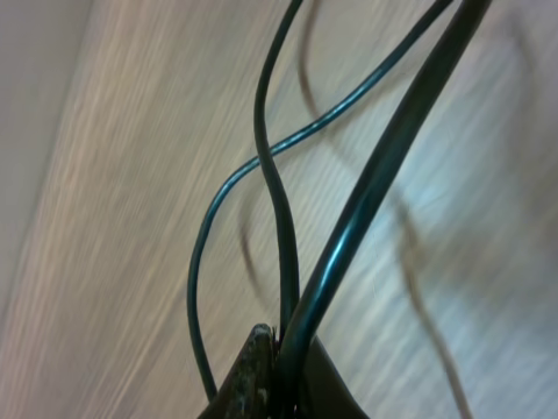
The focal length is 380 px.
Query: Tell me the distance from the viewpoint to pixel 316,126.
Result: Approx. 20.5 cm
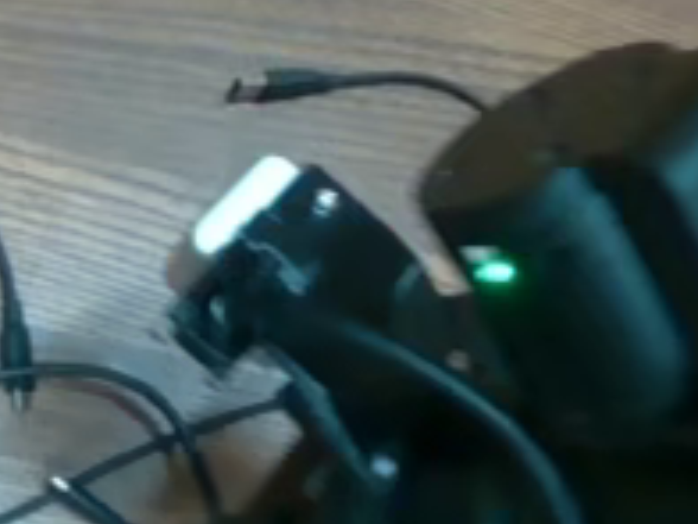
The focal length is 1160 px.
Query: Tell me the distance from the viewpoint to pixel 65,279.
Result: Approx. 43.6 cm
